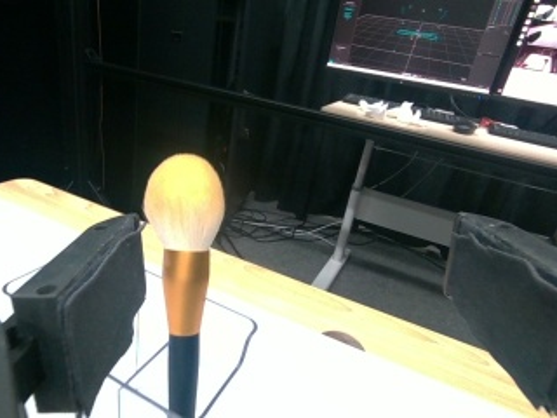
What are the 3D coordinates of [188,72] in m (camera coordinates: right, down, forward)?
(-0.347, -0.528, 1.444)

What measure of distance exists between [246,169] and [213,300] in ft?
5.416

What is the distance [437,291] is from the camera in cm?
180.1

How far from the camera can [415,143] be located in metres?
0.988

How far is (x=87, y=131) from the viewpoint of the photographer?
135.8 centimetres

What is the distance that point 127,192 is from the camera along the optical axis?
1558mm

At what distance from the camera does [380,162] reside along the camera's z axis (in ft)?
5.870

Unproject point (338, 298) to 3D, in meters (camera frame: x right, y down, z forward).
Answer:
(0.070, 0.105, 0.449)

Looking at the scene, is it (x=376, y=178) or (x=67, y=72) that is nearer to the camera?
(x=67, y=72)

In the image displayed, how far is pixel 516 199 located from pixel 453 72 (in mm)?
598

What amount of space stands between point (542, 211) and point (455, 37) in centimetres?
76.3

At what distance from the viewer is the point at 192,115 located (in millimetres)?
1492

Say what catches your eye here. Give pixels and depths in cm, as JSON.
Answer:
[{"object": "makeup brush", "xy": [180, 366], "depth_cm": 20.2}]

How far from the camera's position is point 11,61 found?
1.177 meters

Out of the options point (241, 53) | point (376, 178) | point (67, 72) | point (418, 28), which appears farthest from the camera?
point (376, 178)

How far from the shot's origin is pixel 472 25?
52.04 inches

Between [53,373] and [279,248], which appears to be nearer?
[53,373]

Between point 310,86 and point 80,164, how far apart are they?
1.188 metres
